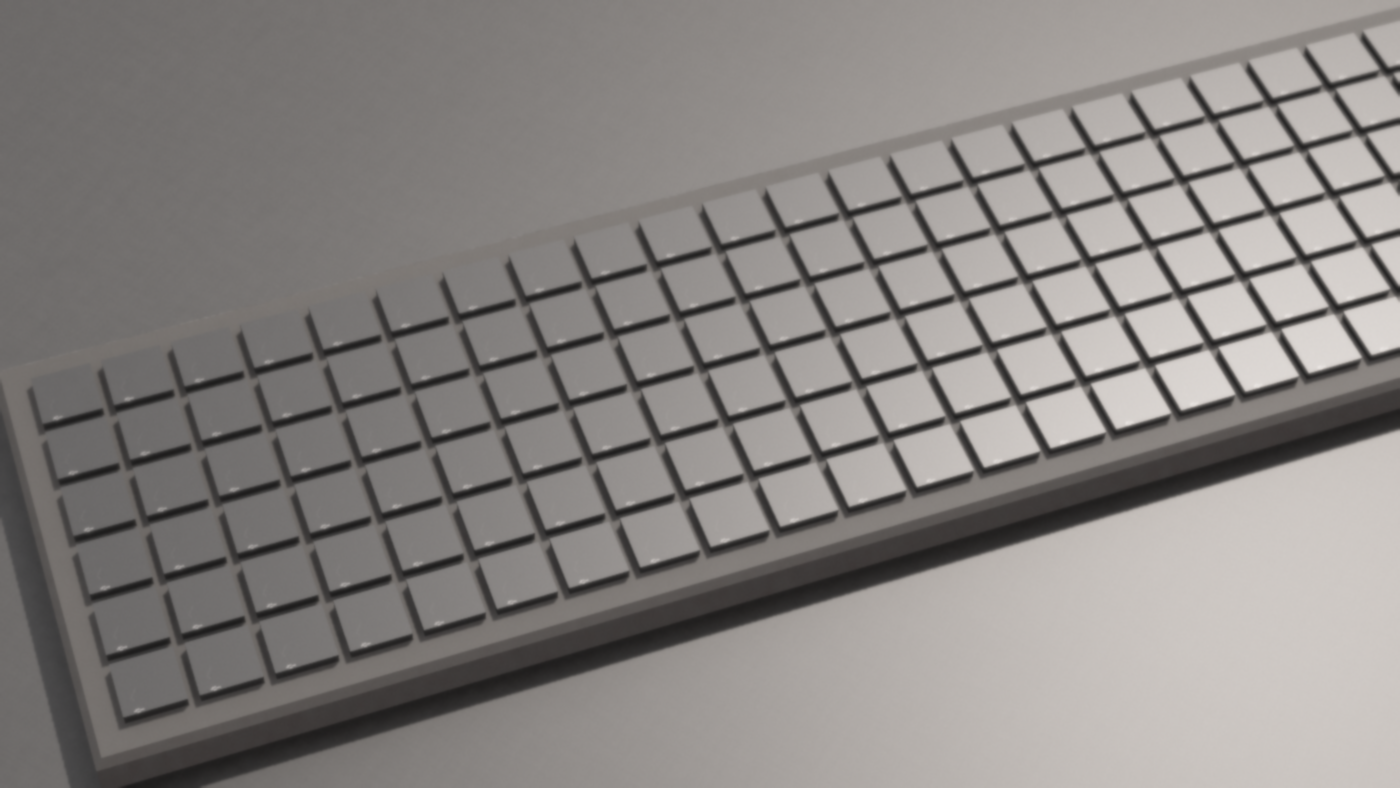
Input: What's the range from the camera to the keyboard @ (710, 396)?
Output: About 74.4 centimeters
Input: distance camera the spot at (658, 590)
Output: About 70.6 centimeters
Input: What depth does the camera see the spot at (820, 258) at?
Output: About 77.1 centimeters
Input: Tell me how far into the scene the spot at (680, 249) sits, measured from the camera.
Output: About 77.2 centimeters
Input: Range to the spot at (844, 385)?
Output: About 74.5 centimeters
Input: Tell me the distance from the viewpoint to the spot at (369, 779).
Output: About 68.7 centimeters
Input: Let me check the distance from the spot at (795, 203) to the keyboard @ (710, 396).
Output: About 7.1 centimeters
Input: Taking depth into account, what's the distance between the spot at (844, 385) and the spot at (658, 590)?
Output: About 8.1 centimeters
